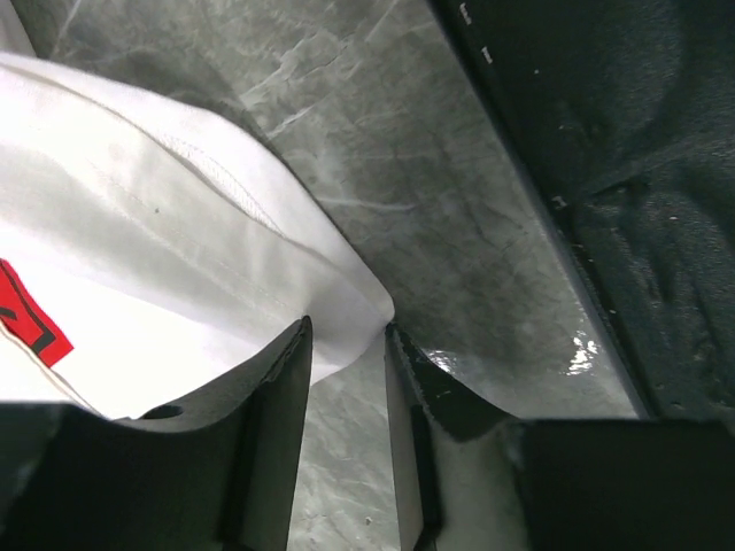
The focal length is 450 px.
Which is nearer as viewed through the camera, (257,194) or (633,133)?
(633,133)

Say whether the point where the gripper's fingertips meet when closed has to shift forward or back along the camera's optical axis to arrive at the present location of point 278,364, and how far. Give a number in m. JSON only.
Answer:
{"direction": "back", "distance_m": 0.044}

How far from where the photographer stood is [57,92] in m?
0.146

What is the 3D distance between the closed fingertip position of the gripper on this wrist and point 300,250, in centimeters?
3.1

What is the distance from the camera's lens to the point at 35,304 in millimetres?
239

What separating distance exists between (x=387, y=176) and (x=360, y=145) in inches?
0.49

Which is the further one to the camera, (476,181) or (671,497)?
(476,181)

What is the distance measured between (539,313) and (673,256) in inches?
1.42

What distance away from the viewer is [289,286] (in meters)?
0.151

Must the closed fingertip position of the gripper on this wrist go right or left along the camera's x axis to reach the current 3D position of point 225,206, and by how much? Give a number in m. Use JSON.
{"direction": "left", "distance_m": 0.042}

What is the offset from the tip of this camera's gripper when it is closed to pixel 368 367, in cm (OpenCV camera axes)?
(0.7, 1.5, 1.4)

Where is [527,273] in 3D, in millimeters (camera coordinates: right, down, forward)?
(46, -1, 126)

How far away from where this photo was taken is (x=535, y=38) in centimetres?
10.4

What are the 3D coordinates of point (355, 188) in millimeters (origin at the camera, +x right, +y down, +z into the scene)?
(-3, -28, 139)

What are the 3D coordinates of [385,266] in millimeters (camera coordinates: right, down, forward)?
(6, -4, 145)

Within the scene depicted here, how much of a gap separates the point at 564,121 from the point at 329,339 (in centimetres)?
9.7

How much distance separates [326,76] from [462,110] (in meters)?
0.041

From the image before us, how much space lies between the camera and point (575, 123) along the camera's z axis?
10.6cm

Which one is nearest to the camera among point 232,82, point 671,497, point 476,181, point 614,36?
point 671,497

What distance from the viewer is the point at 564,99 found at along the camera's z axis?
10.6 centimetres

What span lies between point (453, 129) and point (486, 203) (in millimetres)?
22

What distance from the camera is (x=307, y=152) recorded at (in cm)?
14.2

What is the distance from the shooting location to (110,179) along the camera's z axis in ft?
0.494

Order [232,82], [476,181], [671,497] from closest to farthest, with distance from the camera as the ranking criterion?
[671,497] < [476,181] < [232,82]

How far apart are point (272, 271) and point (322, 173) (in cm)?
3.7

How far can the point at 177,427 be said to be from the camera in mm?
62

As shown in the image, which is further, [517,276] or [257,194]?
[257,194]
